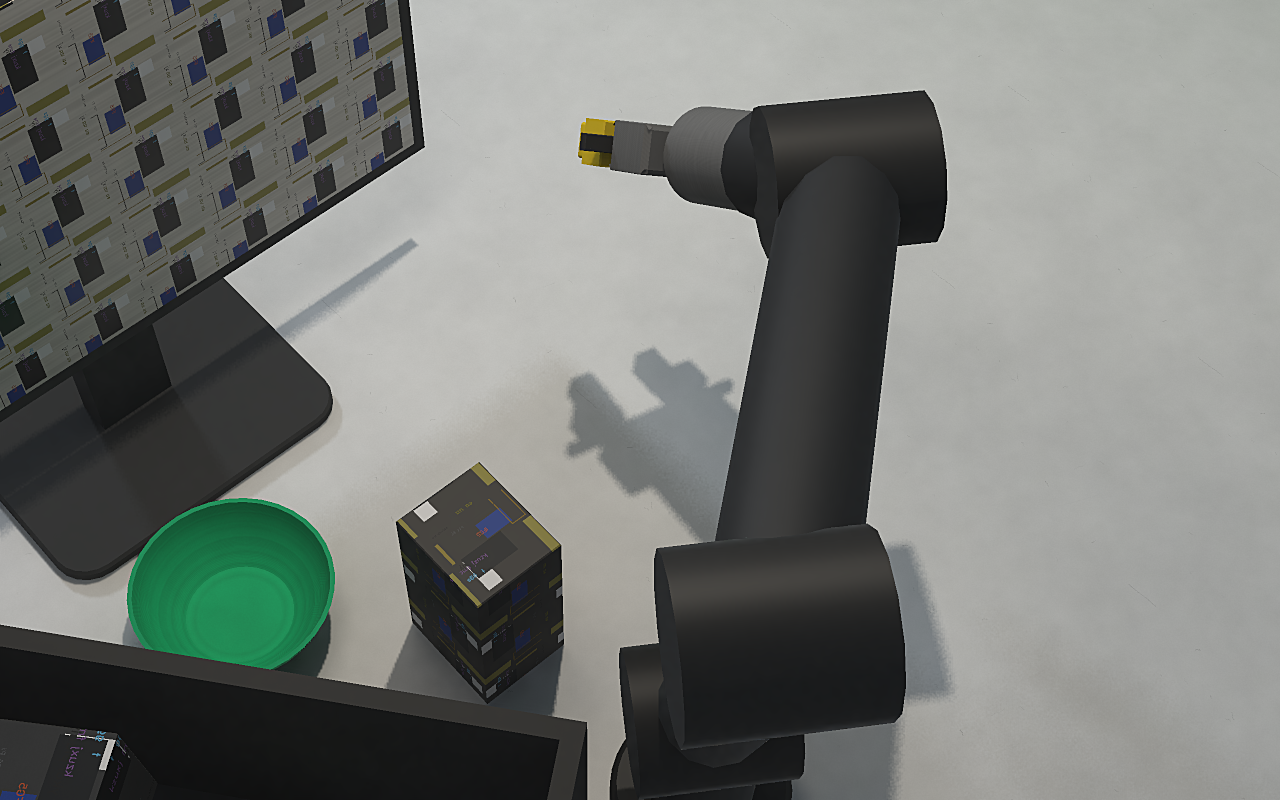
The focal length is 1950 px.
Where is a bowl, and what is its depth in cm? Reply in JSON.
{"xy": [232, 584], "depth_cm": 127.4}
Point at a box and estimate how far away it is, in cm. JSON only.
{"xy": [483, 581], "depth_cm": 113.6}
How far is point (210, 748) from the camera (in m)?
1.14
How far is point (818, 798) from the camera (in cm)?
120.4
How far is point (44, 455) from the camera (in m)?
1.32
